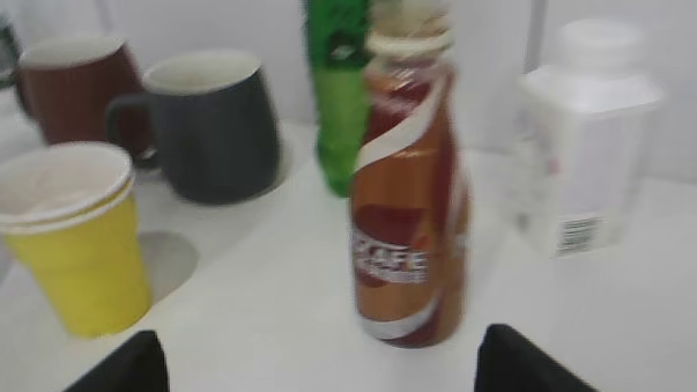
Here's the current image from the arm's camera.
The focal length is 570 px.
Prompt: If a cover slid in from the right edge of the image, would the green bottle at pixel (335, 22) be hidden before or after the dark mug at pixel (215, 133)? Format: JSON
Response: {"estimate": "before"}

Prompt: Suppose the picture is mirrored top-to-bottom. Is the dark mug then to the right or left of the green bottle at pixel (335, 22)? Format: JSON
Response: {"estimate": "left"}

